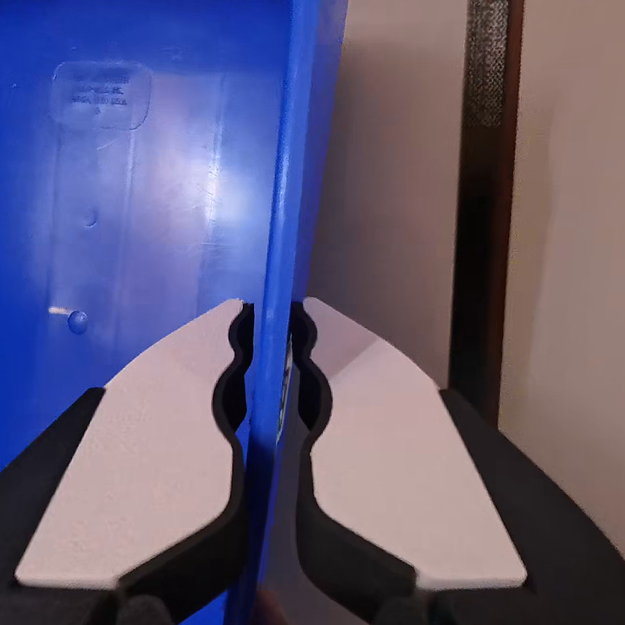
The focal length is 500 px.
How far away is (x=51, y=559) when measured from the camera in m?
0.06

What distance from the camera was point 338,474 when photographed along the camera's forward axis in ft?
0.25

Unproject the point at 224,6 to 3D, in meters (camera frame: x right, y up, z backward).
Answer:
(-0.033, 0.110, -0.187)

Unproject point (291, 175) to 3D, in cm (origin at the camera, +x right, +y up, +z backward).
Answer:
(-0.4, 2.5, -9.4)

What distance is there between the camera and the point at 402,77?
207mm

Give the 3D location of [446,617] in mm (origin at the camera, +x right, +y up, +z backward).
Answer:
(16, -37, -61)

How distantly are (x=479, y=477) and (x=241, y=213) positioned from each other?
0.442 ft

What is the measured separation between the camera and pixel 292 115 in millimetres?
93

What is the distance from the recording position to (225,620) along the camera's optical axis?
0.340 ft

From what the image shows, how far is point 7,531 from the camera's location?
0.06 m

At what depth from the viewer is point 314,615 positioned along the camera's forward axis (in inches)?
8.29

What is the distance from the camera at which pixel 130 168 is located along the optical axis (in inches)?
7.61

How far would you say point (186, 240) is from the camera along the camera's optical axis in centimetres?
19.0
